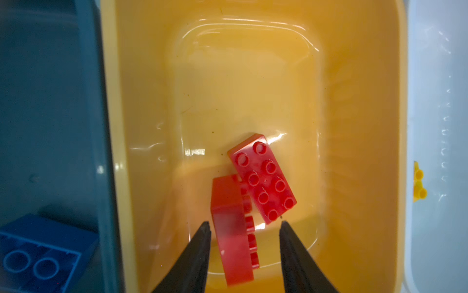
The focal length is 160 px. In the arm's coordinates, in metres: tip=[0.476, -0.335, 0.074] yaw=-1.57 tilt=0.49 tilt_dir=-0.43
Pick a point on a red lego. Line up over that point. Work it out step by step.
Red lego: pixel (230, 228)
Going straight down, the gripper lands at: (242, 230)
Offset right in the image ≈ -0.007 m
Offset up in the image ≈ 0.003 m
Image right, in the arm's axes = (cos(yaw), sin(yaw)) = (cos(-1.57), sin(-1.57)) = (0.001, -1.000)
Image up, in the arm's axes = (-sin(yaw), cos(yaw)) = (1.000, 0.001)
Move = offset right × image right + offset up × image up = -0.007 × (0.001, -1.000) + 0.003 × (1.000, 0.001) = (0.003, 0.007) m
New position = tip + move = (0.476, -0.335) + (0.003, 0.007) = (0.479, -0.328) m
Length of the move = √(0.003² + 0.007²) = 0.008 m
Lined up before the move (within 0.02 m)? 0.008 < 0.02, so yes
